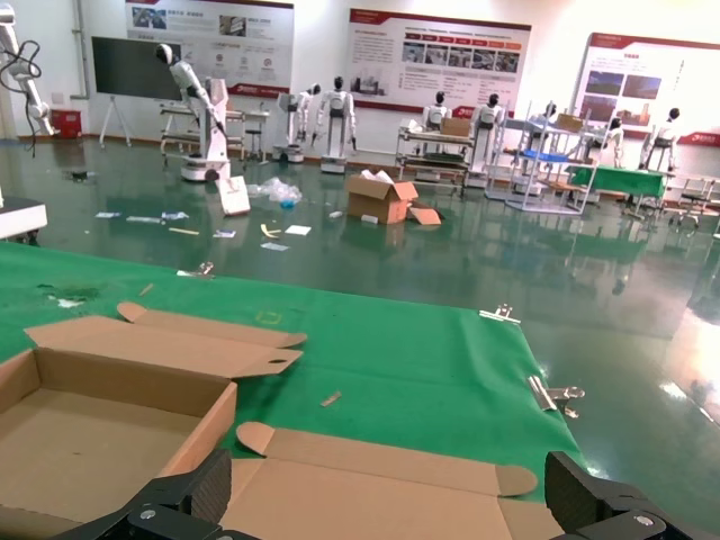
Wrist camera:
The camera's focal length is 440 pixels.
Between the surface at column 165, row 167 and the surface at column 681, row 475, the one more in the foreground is the surface at column 681, row 475.
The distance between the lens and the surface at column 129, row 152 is 20.0 ft.
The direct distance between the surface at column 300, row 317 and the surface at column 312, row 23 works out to 20.4 ft.
